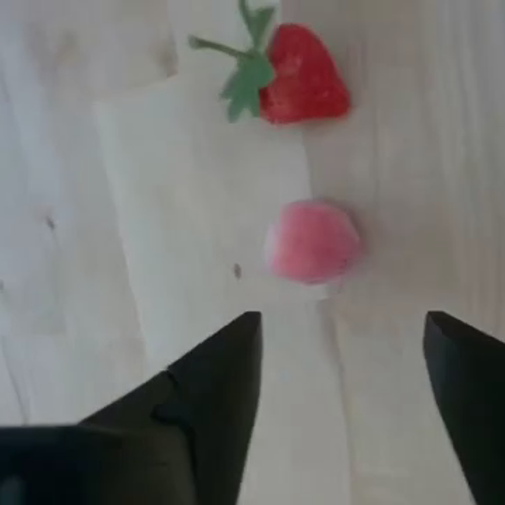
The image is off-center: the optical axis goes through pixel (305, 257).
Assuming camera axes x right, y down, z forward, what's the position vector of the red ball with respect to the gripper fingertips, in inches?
(-0.3, -0.9, 1.7)
